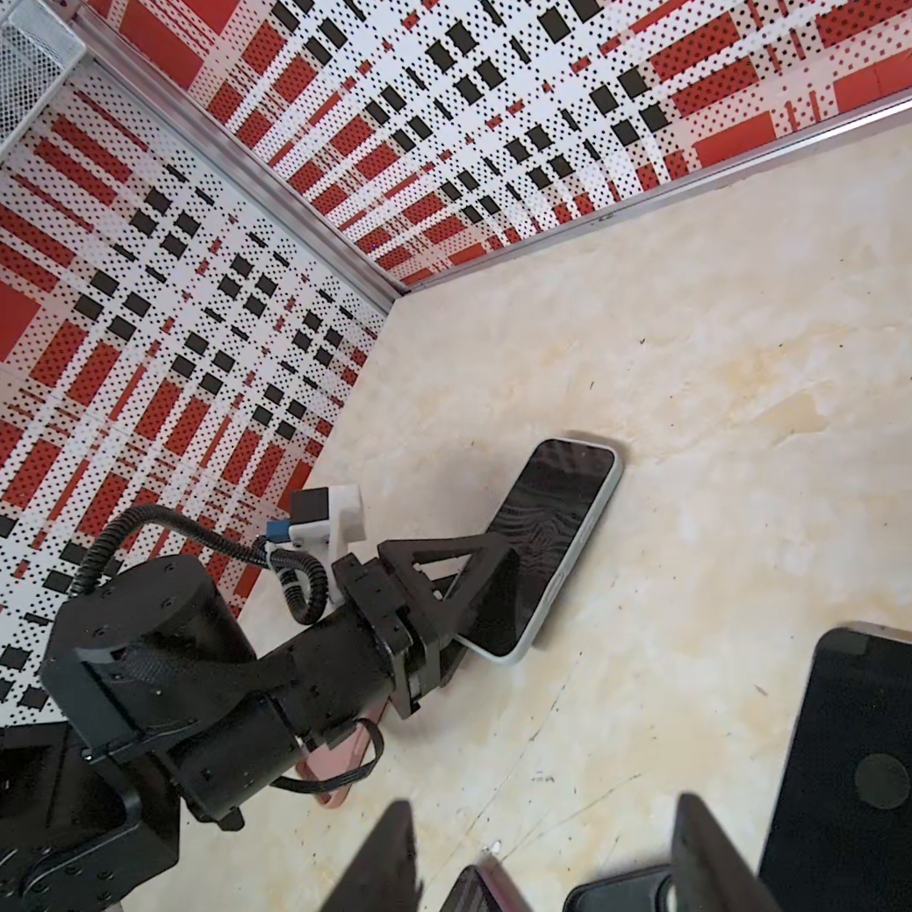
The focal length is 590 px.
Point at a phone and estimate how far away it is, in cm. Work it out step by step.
Pixel: (566, 481)
Endpoints: (474, 651), (587, 441)
Span in the image = √((587 − 474)² + (651 − 441)²) = 238 px
Actual span ≈ 15.1 cm
Distance from the camera = focal length × actual span / span in the image = 590 × 15.1 / 238 = 37.4 cm
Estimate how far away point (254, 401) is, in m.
0.758
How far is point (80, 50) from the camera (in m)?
0.545
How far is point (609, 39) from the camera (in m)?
0.458
